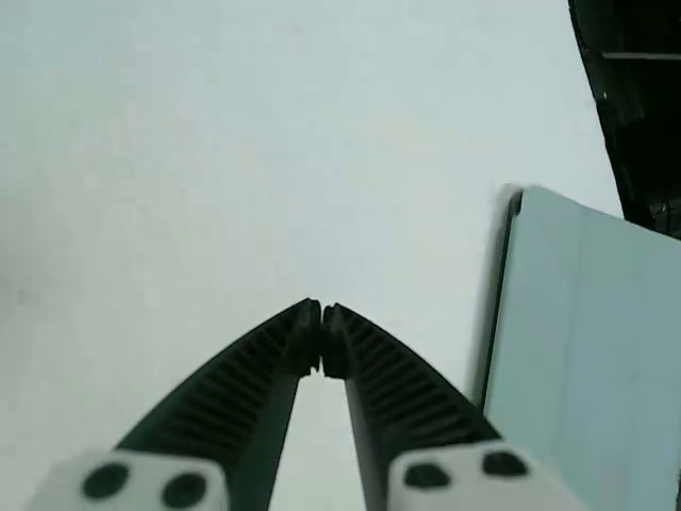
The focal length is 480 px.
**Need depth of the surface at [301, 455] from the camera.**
11.9 in

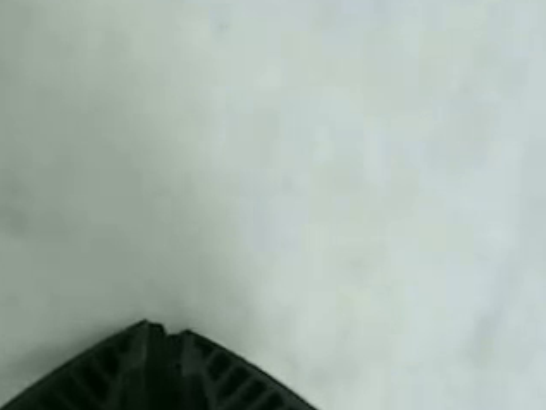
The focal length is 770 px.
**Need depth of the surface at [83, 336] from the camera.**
5.4 in

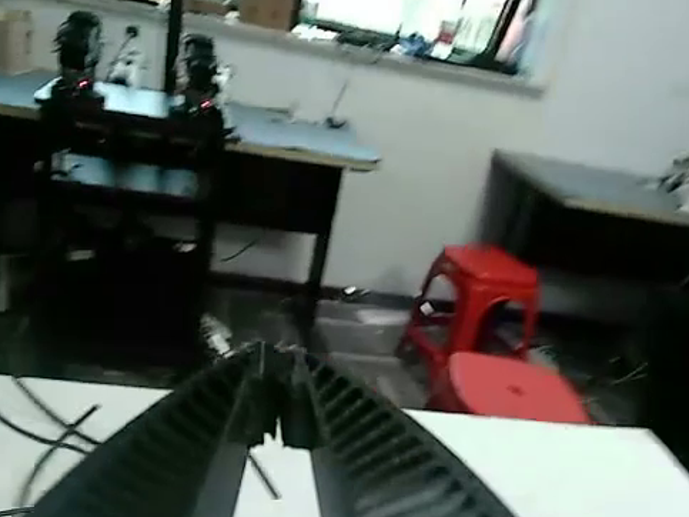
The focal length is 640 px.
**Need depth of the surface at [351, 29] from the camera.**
76.7 in

